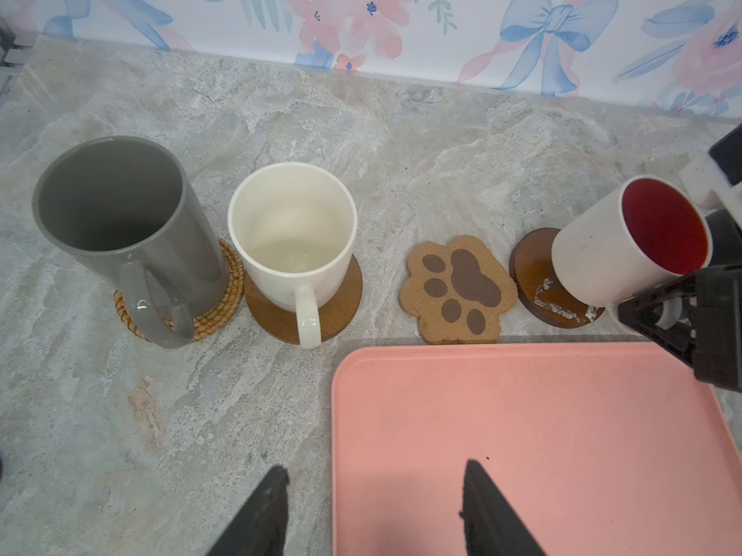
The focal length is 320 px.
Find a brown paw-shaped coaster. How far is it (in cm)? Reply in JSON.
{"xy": [459, 287], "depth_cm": 32.3}
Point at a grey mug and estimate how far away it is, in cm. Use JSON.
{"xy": [118, 211], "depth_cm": 23.1}
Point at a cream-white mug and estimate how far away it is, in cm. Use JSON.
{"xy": [292, 219], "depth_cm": 26.1}
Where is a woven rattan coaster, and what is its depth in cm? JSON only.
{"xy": [209, 323], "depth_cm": 27.8}
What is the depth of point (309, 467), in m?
0.254
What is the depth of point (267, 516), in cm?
7.6
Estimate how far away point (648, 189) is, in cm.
26.5
